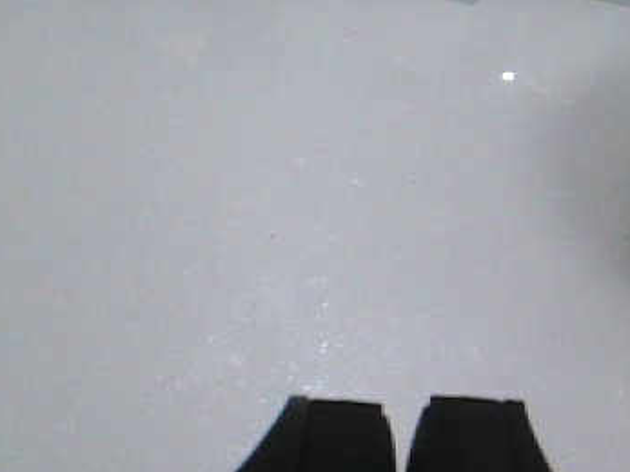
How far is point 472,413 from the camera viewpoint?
4.24 inches

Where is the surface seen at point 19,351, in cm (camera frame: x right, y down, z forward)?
(-13.1, 5.2, 41.4)

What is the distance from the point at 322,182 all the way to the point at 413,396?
145 millimetres

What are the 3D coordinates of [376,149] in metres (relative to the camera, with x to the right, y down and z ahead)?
(0.035, -0.049, 0.501)

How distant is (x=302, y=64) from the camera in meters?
0.560

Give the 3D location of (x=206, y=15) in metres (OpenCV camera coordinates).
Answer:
(-0.070, -0.144, 0.599)

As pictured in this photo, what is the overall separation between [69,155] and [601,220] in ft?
0.949

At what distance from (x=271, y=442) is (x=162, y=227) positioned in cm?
37.0

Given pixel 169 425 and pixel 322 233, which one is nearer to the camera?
pixel 169 425

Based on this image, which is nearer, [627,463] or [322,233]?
[627,463]

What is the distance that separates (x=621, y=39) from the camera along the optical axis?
0.568 m

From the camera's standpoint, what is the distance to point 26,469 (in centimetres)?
37.1

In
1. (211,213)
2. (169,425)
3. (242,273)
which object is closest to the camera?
(169,425)

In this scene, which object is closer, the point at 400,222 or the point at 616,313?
the point at 616,313

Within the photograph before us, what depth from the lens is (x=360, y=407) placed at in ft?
0.364

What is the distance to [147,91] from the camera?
54.4 centimetres

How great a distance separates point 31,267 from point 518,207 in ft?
0.808

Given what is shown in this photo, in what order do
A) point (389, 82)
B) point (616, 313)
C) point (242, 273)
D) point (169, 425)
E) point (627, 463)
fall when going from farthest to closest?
point (389, 82)
point (242, 273)
point (616, 313)
point (169, 425)
point (627, 463)

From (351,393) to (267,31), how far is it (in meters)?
0.283

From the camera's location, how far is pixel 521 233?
1.483 feet

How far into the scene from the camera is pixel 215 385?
15.56 inches

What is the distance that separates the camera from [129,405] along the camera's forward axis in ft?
1.279

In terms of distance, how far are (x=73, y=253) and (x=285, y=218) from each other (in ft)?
0.345
